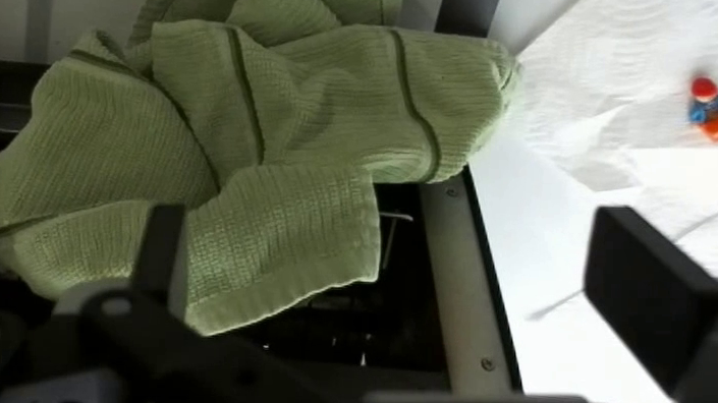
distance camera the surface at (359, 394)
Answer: Roughly 325 mm.
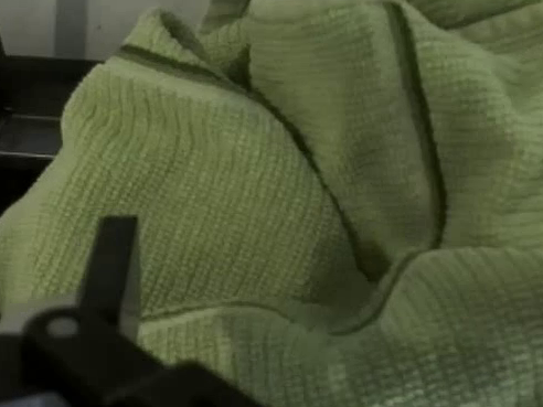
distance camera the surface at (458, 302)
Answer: Roughly 174 mm.
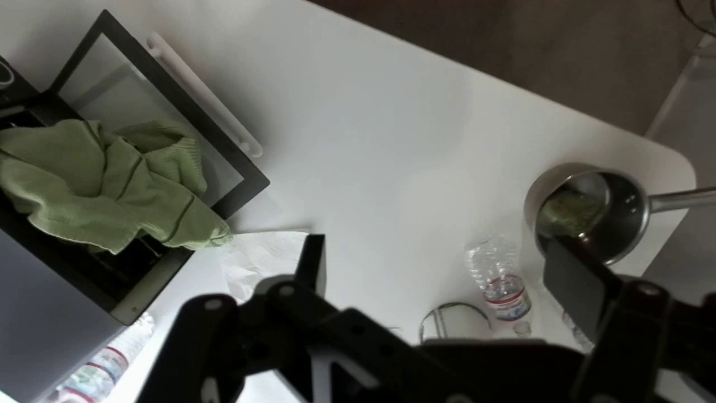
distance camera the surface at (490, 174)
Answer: Roughly 612 mm.
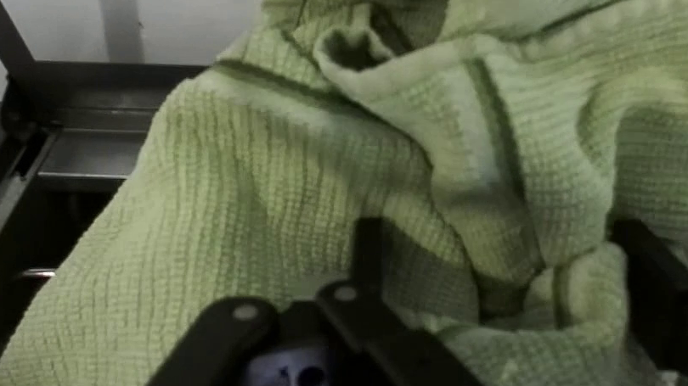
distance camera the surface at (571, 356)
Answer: Roughly 130 mm.
